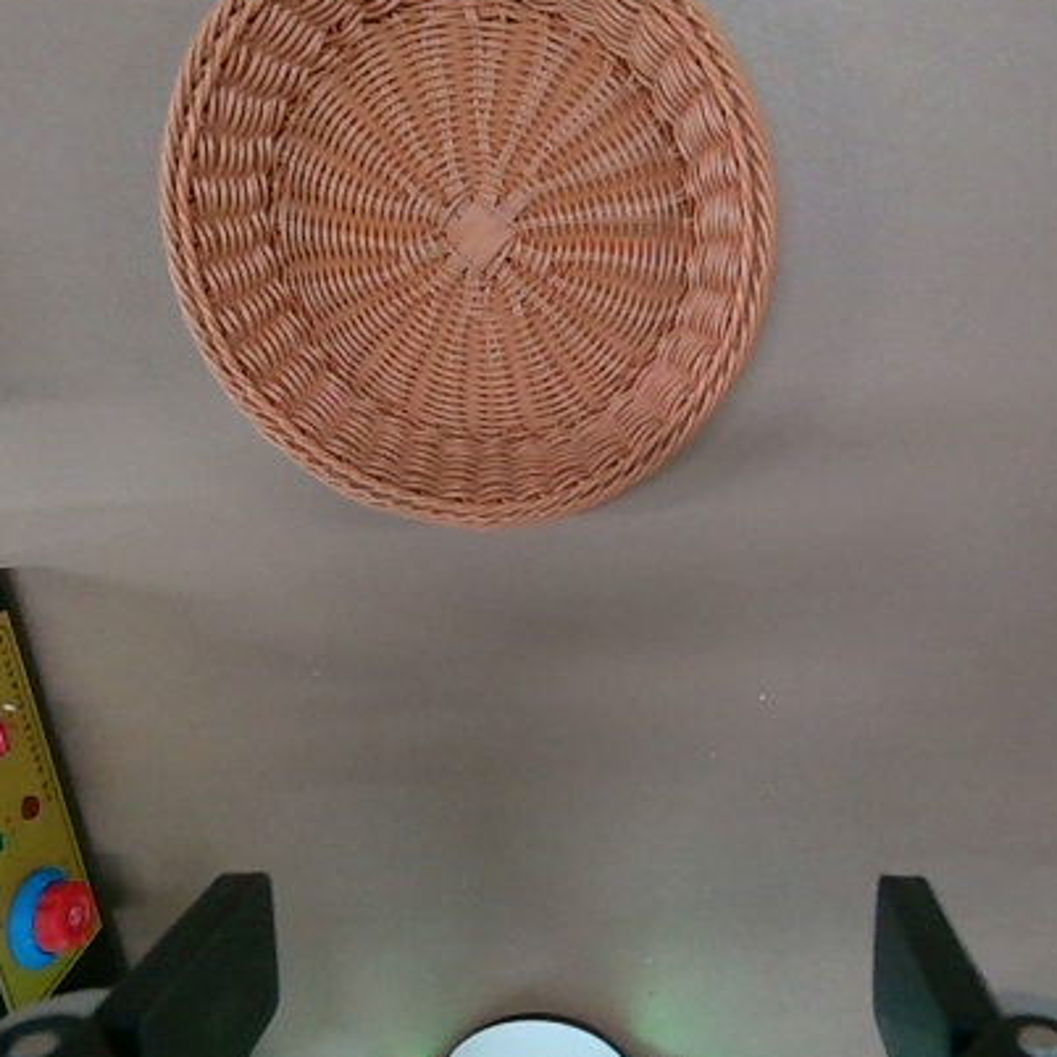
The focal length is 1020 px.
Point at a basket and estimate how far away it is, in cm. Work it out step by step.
Location: (469, 187)
Opposite edges: (164, 222), (771, 222)
Span in pixels = 771 - 164 = 607 px
True span ≈ 29.1 cm
Distance = focal length * true span / span in pixels = 1020 * 29.1 / 607 = 48.9 cm
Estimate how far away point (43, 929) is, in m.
0.598
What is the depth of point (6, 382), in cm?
57.0
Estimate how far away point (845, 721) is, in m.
0.635
